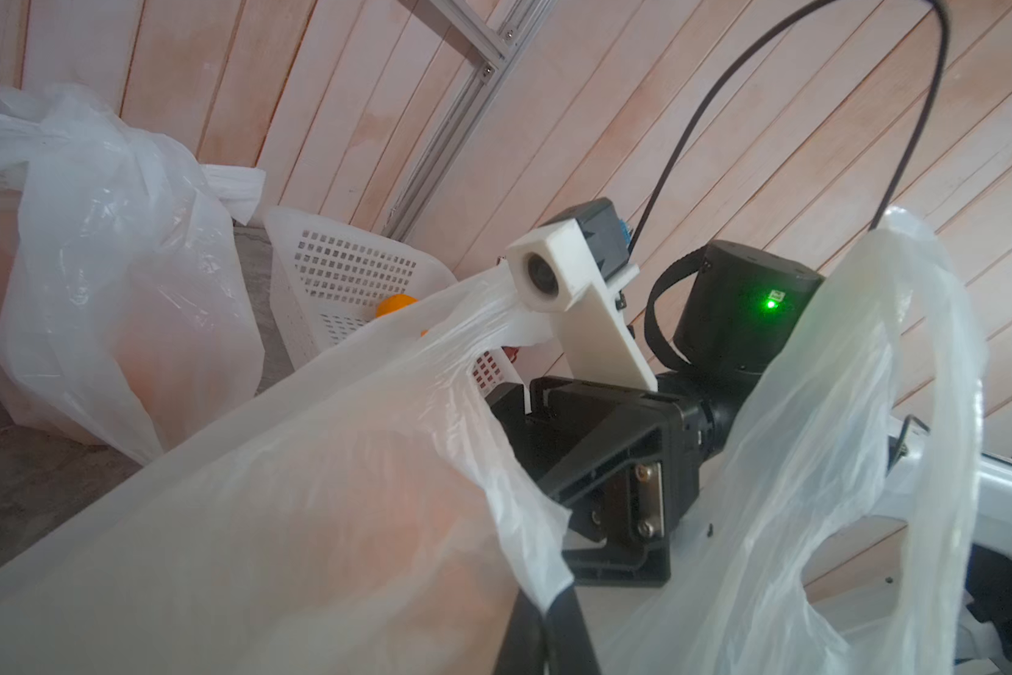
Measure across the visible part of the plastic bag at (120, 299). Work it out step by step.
Real span ≈ 18.5 cm
Opposite edges: (120, 121), (120, 450)
Span in the image = 450 - 121 = 329 px
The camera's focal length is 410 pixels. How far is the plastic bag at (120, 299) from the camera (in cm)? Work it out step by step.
Distance = focal length × real span / span in the image = 410 × 18.5 / 329 = 23.1 cm
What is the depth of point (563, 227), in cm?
14.9
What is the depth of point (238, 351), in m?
0.280
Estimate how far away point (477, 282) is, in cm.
18.1
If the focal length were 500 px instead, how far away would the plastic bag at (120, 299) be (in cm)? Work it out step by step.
Distance = focal length × real span / span in the image = 500 × 18.5 / 329 = 28.1 cm
